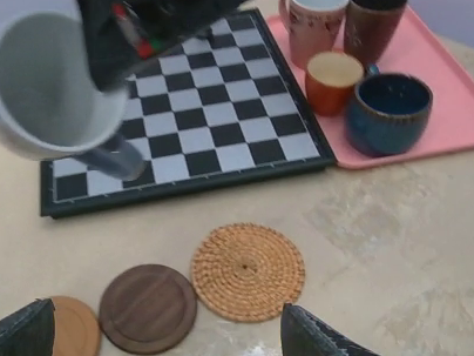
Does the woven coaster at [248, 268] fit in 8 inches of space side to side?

yes

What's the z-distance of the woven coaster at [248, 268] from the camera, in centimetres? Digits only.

43.5

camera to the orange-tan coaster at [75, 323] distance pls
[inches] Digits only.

16.2

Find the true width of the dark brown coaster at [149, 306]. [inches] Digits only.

3.5

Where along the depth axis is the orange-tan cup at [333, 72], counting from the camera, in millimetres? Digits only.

511

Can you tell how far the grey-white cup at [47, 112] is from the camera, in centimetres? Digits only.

26.2

